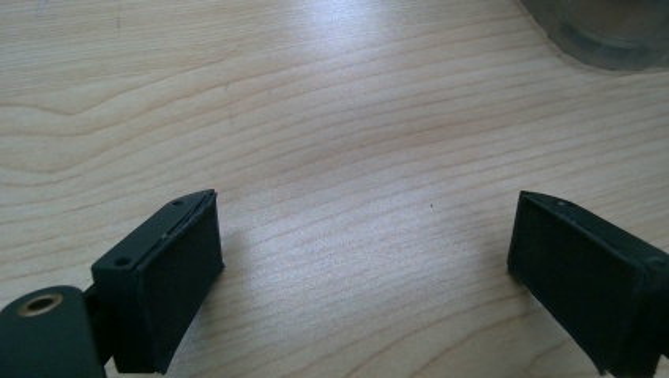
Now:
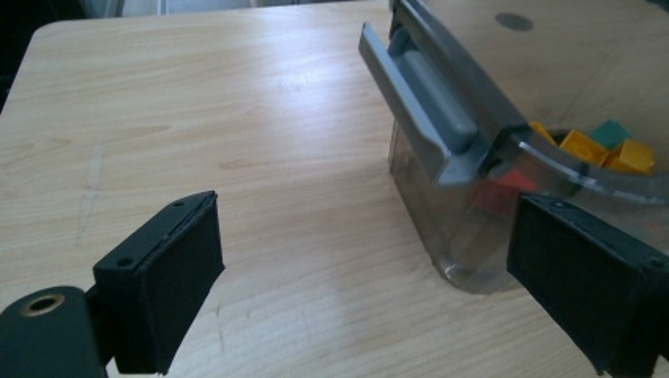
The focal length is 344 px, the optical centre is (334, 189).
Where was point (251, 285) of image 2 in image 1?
[275, 61]
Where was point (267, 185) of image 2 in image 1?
out of view
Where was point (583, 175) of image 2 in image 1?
moved
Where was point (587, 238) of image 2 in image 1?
on the gripper
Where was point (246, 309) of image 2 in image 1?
[268, 86]
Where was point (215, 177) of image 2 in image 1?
out of view
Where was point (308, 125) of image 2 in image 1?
out of view
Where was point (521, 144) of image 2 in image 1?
moved
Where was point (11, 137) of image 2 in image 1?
out of view
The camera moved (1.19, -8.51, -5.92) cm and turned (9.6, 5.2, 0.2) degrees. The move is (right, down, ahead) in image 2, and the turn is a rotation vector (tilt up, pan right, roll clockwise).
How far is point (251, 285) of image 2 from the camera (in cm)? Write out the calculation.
Same point in image 1: (275, 61)
Lens distortion: small
Without the rotation = (275, 61) rotated by (-9.6, -5.2, -0.2) degrees = (245, 122)
Disparity in y = 122 - 285 = -163 px
Pixels from centre = 122 - 189 = -67 px
Depth = (focal length × move down - pixels from centre × move ahead) / disparity = (344 × (-8.51) - (-67) × (-5.92)) / (-163) = (-2927.44 - 396.64) / (-163) = -3324.08 / (-163) = 20.4 cm
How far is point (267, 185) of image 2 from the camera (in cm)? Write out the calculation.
Same point in image 1: out of view, so can't triangulate
Depth ≈ 24.7 cm
